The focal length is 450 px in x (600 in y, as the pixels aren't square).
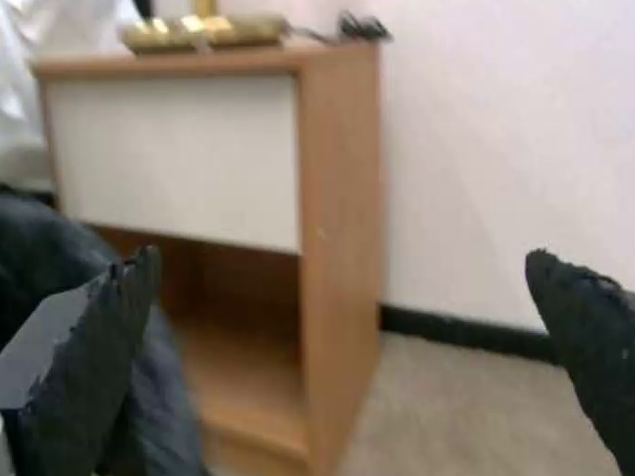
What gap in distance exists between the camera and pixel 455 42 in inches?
30.25

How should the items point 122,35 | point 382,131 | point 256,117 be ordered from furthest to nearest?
point 382,131, point 122,35, point 256,117

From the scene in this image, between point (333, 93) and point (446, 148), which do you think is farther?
point (446, 148)

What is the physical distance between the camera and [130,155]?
0.552 m

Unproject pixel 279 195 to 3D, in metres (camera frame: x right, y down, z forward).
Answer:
(-0.042, -0.035, 0.495)

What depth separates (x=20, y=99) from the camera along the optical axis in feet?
1.812

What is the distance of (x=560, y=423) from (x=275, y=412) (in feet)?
1.470

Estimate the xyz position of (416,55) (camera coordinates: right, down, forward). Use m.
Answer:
(0.172, -0.237, 0.794)

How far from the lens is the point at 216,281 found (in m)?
0.948

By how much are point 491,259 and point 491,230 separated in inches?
1.64

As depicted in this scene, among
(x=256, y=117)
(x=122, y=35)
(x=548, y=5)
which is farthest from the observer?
(x=548, y=5)

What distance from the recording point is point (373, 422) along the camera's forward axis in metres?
0.719

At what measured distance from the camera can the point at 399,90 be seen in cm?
81.7

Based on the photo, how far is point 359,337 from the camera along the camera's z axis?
2.357ft

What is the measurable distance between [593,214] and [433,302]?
28.9cm

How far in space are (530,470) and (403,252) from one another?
1.182ft

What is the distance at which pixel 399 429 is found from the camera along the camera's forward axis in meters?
0.706

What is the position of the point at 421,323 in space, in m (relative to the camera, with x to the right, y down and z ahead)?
(0.205, 0.128, 0.886)

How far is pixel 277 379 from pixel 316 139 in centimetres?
32.8

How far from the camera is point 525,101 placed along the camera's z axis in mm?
747

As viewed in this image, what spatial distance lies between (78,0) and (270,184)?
0.508 metres

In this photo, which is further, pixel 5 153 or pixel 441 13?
pixel 441 13

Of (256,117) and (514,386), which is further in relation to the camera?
(514,386)
